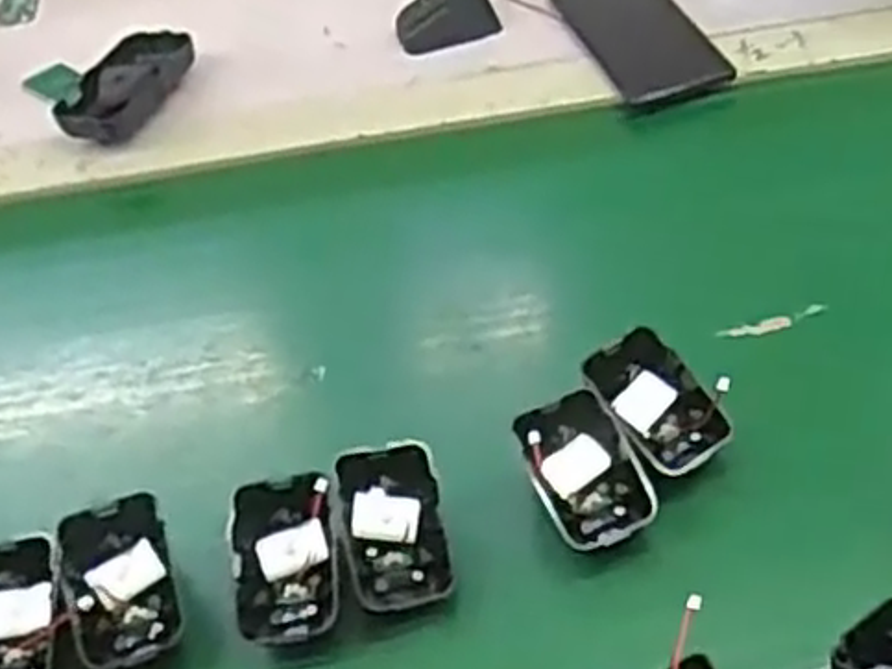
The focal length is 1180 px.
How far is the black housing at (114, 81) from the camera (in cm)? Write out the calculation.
Edges: (77, 138), (183, 32)
Real size: about 9.9 cm
Apparent size = sqrt((183 - 77)^2 + (138 - 32)^2) = 150 px
Depth = focal length * real size / apparent size = 1180 * 9.9 / 150 = 77.9 cm
